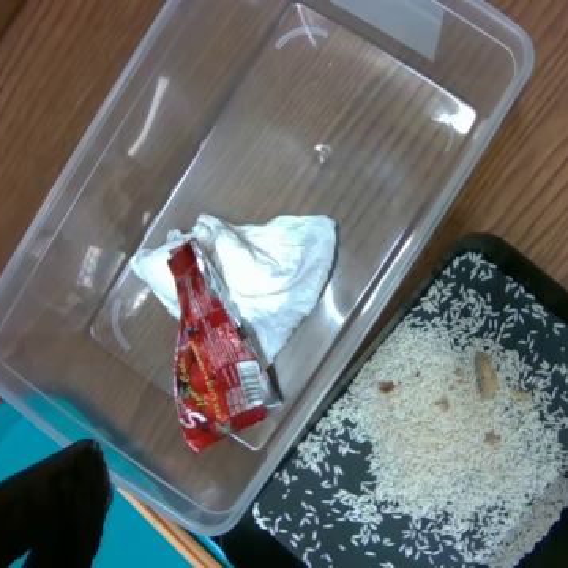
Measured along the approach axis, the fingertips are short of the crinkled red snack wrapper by 0.209 meters.
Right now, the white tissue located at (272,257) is 0.263 meters from the gripper tips.
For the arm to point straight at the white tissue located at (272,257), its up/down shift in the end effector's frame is 0.058 meters down.
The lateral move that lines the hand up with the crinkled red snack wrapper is 0.087 meters left.
